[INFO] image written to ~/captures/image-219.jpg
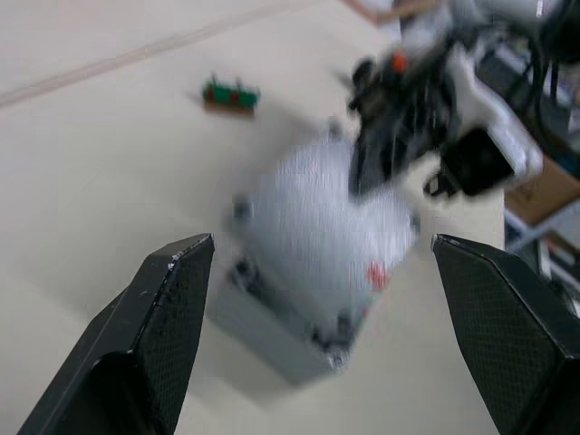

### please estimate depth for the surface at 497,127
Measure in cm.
21 cm

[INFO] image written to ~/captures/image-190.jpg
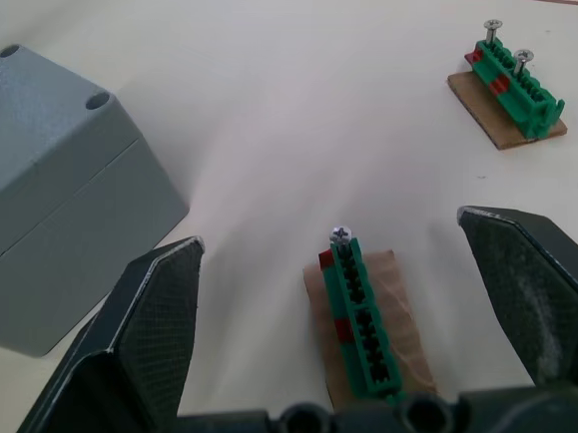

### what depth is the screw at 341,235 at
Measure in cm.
12 cm

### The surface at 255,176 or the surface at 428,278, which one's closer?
the surface at 428,278

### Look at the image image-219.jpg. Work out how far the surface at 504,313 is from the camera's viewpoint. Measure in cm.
7 cm

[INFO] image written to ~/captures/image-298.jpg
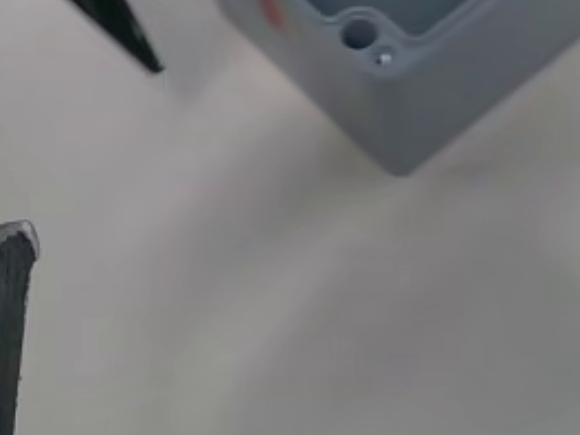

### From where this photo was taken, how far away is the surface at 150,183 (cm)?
20 cm

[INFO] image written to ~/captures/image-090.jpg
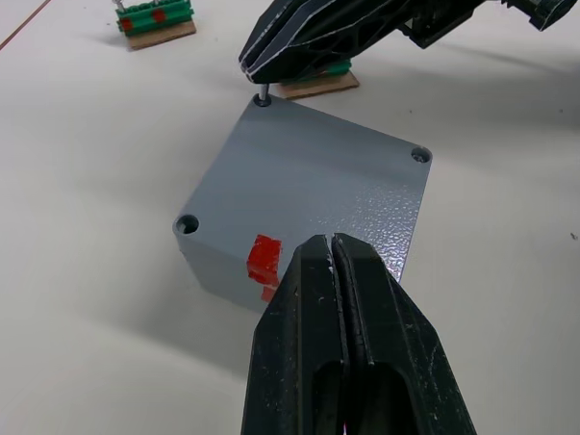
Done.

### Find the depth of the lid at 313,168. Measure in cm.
14 cm

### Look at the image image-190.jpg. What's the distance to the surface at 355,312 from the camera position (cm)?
10 cm

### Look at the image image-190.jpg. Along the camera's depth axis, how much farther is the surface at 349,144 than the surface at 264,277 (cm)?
3 cm

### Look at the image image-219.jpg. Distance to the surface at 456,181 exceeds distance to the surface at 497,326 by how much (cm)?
15 cm

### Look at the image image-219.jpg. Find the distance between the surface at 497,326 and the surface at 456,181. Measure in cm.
17 cm

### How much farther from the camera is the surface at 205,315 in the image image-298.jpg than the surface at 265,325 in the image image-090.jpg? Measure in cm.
12 cm

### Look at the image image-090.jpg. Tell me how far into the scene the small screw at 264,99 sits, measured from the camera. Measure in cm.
14 cm

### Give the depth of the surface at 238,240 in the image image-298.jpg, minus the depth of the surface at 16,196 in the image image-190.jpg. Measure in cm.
10 cm

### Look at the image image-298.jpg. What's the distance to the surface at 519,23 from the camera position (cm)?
18 cm

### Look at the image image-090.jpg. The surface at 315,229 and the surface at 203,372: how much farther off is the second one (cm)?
3 cm

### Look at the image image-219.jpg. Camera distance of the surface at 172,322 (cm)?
7 cm

